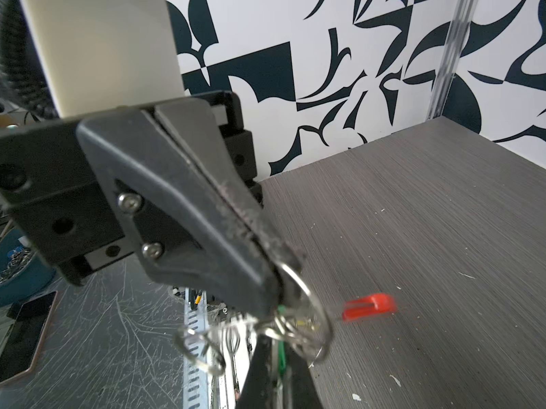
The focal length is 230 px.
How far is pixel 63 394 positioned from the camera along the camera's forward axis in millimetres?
387

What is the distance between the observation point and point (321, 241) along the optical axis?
497 mm

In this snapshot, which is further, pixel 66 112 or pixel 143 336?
pixel 143 336

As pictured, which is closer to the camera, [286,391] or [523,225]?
[286,391]

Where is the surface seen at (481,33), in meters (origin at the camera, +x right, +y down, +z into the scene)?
(0.543, -0.416, 0.591)

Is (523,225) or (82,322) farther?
(82,322)

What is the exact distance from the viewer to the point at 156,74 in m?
0.104

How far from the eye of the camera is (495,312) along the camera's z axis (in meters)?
0.347

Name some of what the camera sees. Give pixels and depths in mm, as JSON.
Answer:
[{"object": "green-tagged key", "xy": [282, 357], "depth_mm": 76}]

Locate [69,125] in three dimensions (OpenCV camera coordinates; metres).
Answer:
(-0.068, -0.025, 0.078)

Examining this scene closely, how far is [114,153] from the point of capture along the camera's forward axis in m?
0.069

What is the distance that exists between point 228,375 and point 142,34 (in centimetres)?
41.4

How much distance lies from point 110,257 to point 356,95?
0.739 m

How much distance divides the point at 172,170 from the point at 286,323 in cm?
6.1

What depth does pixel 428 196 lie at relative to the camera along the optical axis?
20.55 inches

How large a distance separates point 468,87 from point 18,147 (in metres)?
0.921

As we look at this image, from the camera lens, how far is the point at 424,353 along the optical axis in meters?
0.330

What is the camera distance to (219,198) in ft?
0.204
